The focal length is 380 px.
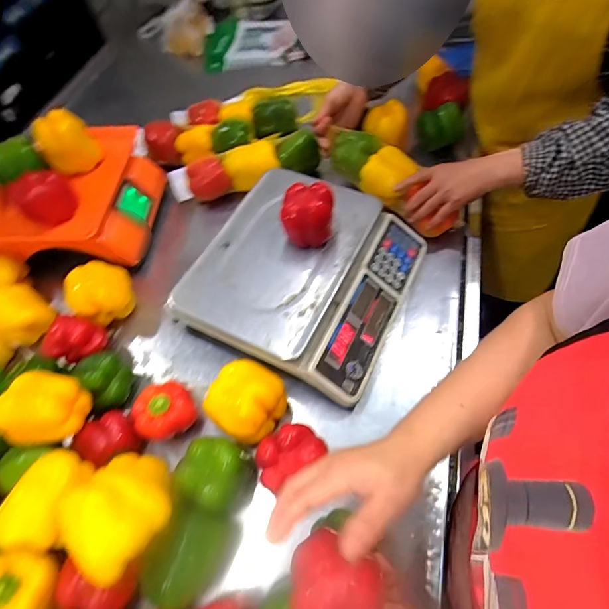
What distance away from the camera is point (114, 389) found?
0.542 m

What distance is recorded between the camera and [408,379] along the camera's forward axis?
586 millimetres

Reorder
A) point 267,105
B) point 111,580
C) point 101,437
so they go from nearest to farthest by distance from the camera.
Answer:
point 111,580, point 101,437, point 267,105

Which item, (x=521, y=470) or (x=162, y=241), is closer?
(x=521, y=470)

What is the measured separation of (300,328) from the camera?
0.525m

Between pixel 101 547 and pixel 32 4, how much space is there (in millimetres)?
1231

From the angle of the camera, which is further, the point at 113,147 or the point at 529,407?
the point at 113,147

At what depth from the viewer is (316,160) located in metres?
0.773

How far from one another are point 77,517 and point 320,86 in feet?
2.976

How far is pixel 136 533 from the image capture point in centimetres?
37.4

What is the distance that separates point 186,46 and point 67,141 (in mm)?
502

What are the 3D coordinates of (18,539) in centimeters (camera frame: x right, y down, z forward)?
(-29.7, 24.4, 39.5)

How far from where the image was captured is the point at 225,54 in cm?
95.2

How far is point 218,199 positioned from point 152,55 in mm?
547

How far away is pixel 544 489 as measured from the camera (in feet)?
0.736

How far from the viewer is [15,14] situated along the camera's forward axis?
0.935 meters

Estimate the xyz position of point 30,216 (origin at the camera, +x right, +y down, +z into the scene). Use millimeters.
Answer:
(-426, -137, 591)

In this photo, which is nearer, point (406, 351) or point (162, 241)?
point (406, 351)

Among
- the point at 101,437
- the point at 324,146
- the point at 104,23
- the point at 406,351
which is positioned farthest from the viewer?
the point at 104,23

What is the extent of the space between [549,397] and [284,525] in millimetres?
217

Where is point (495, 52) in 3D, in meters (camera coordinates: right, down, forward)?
(0.405, -0.534, 0.806)

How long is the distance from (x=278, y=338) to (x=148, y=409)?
0.197 meters

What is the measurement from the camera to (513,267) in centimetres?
97.2
